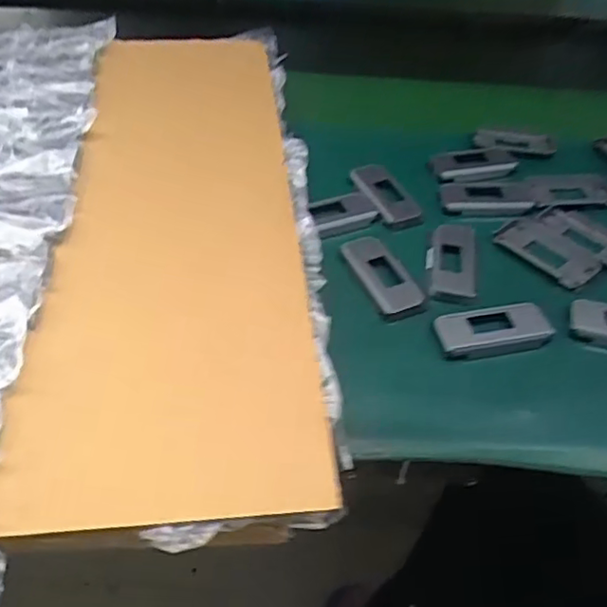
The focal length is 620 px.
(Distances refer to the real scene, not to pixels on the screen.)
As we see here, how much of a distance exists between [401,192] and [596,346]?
7.43 inches

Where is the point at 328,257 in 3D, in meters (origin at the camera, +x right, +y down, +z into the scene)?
(0.019, -0.034, 0.467)

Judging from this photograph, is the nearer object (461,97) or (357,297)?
(357,297)

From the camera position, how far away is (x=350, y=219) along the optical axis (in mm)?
480

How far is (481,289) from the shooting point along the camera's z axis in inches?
16.81

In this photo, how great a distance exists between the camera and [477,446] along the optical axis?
0.358m

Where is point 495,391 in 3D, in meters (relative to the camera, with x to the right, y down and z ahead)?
(0.119, 0.055, 0.388)

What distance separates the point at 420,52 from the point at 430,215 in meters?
0.370

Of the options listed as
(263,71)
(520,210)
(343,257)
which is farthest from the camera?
(263,71)

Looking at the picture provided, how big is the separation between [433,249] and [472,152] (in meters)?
0.141

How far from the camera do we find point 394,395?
382mm

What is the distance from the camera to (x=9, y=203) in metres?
0.427

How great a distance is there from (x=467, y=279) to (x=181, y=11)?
22.45 inches

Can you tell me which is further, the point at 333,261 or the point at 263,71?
the point at 263,71

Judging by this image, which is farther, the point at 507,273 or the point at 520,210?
the point at 520,210

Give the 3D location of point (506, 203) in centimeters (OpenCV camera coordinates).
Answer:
(16.4, -8.1, 50.5)

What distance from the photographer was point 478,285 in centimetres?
43.0

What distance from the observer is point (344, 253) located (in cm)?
45.0

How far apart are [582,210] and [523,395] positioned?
20.0 centimetres

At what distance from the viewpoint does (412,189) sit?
0.508 meters

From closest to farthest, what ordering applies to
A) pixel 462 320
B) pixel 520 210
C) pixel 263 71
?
pixel 462 320
pixel 520 210
pixel 263 71

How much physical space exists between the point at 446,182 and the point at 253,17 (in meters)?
0.440

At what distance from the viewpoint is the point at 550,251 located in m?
0.468
